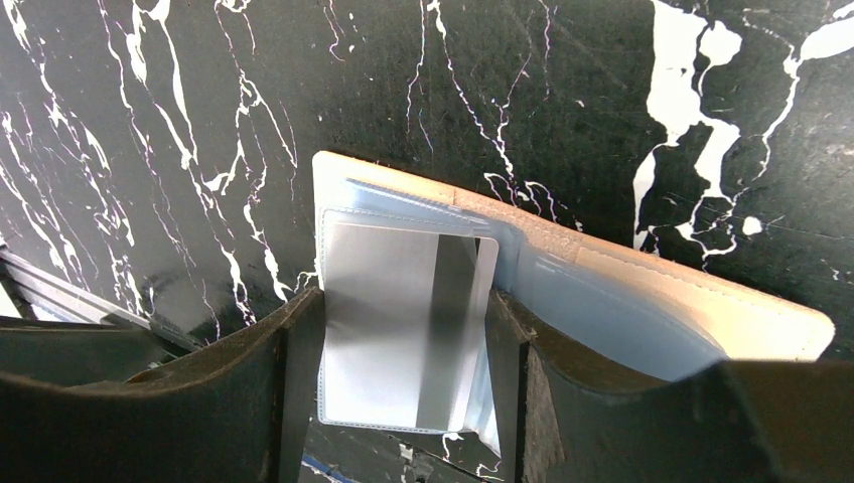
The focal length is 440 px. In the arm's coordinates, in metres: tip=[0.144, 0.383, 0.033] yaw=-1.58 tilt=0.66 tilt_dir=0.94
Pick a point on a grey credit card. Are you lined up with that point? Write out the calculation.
Grey credit card: at (407, 279)
Going straight down, the gripper lands at: (404, 297)
Error right in the picture ~ 0.003 m
Error up in the picture ~ 0.010 m
Picture right, in the arm's axes = (cos(yaw), sin(yaw)) = (cos(-1.58), sin(-1.58)) = (-0.009, -1.000)
Picture up, in the arm's axes = (-sin(yaw), cos(yaw)) = (1.000, -0.009)
Move = error right * picture right + error up * picture up = 0.003 * (-0.009, -1.000) + 0.010 * (1.000, -0.009) = (0.010, -0.003) m
Goal = tip + move = (0.144, 0.383) + (0.010, -0.003) = (0.154, 0.380) m
Length of the move = sqrt(0.010**2 + (-0.003)**2) = 0.010 m
Lined up (within 0.02 m)? 0.010 < 0.02, so yes
